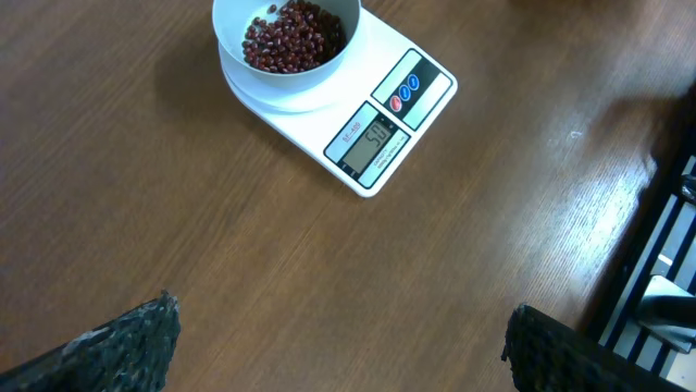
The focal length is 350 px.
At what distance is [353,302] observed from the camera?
0.32 m

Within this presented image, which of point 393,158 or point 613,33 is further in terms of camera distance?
point 613,33

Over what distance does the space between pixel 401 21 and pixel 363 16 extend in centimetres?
5.3

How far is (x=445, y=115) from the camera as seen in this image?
35.9 cm

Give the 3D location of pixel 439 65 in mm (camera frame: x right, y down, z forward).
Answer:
(91, -131, 351)

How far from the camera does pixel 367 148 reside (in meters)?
0.33

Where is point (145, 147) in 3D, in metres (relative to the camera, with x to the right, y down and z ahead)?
(-0.201, -0.049, 0.346)

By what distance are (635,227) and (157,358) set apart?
0.41m

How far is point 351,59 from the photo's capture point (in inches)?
12.94

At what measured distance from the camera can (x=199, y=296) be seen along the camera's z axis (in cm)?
31.7

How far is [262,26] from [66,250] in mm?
276

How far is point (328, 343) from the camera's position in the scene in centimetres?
31.1

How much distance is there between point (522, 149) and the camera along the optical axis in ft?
1.16

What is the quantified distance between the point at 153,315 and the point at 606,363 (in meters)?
0.10

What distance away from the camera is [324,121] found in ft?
1.08

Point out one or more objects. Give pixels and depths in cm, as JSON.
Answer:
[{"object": "scale", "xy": [383, 118], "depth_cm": 33.6}, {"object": "dark rack", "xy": [666, 245], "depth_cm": 32.0}]

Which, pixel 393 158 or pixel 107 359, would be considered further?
pixel 393 158

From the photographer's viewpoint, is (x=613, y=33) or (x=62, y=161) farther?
(x=613, y=33)
